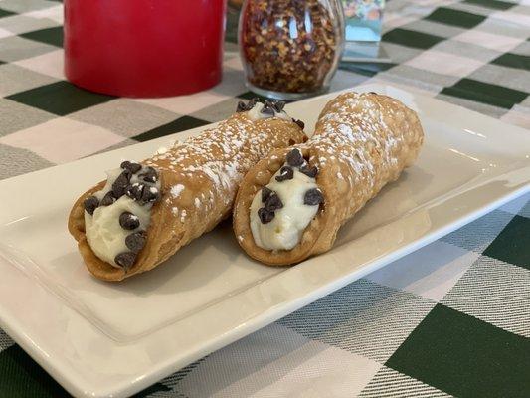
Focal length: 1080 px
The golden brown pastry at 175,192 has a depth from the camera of 45.1 cm.
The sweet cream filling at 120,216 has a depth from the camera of 43.8 cm.
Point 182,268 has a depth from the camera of 45.9 cm.
